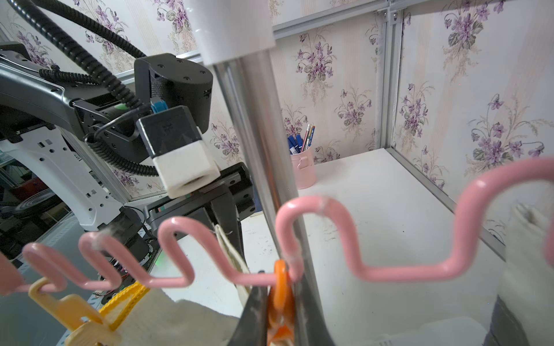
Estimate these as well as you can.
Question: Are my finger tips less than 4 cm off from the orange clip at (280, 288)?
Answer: Yes.

